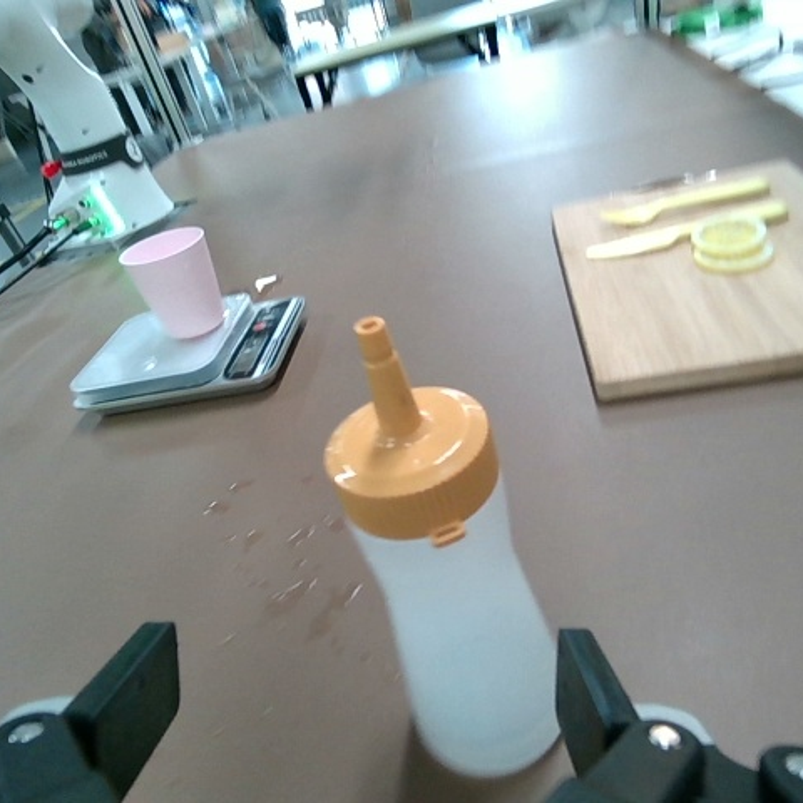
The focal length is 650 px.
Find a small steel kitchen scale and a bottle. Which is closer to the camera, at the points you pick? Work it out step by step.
Small steel kitchen scale: pixel (146, 368), depth ≈ 57.6 cm
Bottle: pixel (414, 467), depth ≈ 18.6 cm
Compare the depths: 18.6 < 57.6
Closer to the camera: bottle
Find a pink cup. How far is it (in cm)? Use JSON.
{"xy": [171, 268], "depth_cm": 55.0}
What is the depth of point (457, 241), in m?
0.730
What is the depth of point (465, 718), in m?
0.245
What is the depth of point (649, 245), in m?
0.568
